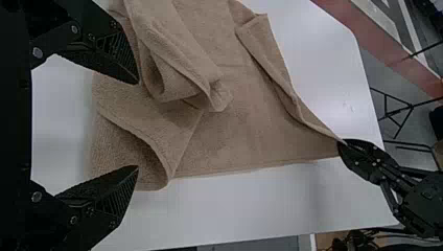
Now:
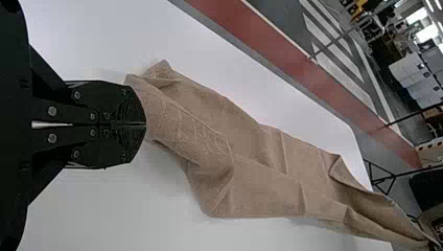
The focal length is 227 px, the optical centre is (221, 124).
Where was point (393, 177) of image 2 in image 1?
[410, 107]
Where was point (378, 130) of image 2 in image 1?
[401, 61]
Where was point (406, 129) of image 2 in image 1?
[435, 60]
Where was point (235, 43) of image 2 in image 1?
out of view
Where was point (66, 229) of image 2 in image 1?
out of view
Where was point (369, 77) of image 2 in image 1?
[396, 1]
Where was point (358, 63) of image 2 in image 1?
out of view
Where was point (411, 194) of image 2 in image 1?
[429, 127]
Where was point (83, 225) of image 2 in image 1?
out of view
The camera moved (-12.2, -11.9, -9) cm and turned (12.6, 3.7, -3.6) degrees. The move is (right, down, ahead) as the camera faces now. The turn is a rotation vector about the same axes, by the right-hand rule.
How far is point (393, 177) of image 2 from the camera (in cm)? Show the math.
In image 1: (410, 107)
Lens distortion: small
Corrected for the turn = (410, 107) rotated by (-12.6, -3.7, 3.6) degrees = (388, 168)
Parallax in y = 168 - 177 = -9 px, too small to triangulate
Depth ~ 254.4 cm
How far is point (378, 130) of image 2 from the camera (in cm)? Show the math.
In image 1: (401, 61)
Lens distortion: small
Corrected for the turn = (401, 61) rotated by (-12.6, -3.7, 3.6) degrees = (375, 124)
Parallax in y = 124 - 130 = -6 px, too small to triangulate
Depth ~ 437.2 cm
